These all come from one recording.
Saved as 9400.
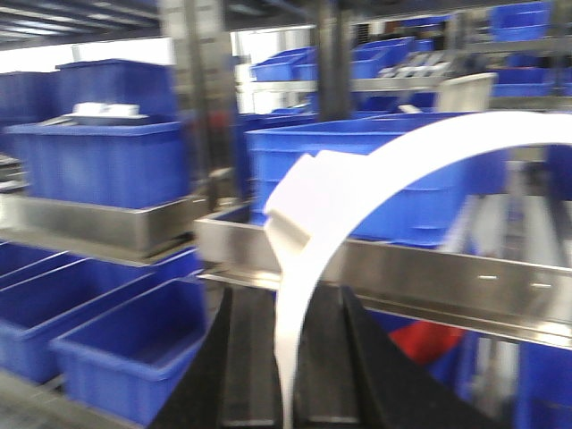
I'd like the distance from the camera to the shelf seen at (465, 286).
I'd estimate 591mm.

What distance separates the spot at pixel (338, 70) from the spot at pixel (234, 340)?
About 1094mm apart.

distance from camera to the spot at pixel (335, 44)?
Around 1105mm.

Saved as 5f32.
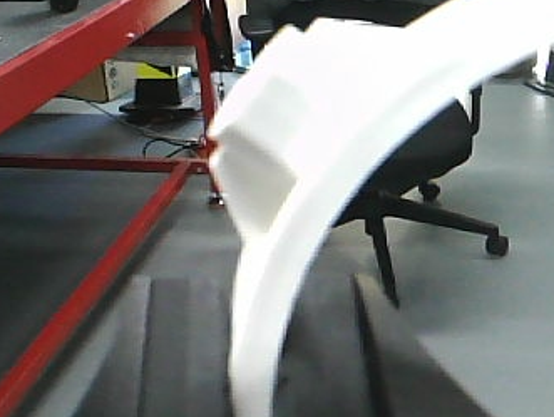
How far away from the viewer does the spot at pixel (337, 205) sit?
I'd say 94mm.

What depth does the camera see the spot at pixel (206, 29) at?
The depth is 2322mm.

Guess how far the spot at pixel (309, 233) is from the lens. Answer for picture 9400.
Looks like 124mm.

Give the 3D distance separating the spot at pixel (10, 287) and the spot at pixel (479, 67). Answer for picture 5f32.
Looks like 2244mm.

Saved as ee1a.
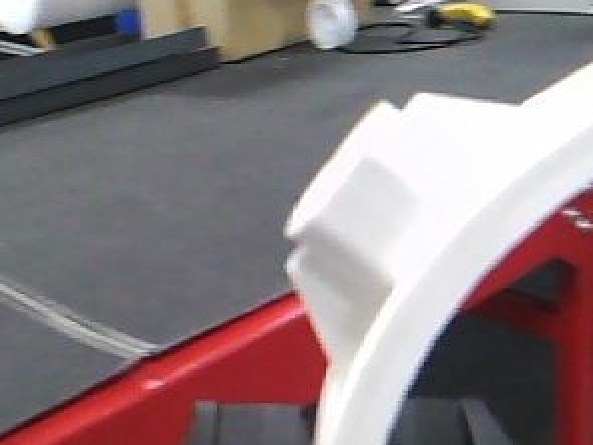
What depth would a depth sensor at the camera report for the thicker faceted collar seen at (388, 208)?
Approximately 102mm.

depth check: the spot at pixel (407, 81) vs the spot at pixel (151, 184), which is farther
The spot at pixel (407, 81) is the more distant one.

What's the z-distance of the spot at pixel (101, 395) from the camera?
806mm or so.

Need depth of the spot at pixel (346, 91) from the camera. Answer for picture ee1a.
Somewhere near 1621mm.

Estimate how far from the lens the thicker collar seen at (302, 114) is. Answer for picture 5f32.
It's roughly 99mm from the lens.

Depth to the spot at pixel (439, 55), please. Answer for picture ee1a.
Roughly 1808mm.

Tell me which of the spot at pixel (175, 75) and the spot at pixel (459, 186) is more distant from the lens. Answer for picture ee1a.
It would be the spot at pixel (175, 75).

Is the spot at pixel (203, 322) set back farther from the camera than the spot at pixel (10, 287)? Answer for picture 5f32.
nope

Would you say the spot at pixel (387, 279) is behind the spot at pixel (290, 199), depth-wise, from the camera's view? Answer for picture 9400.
yep

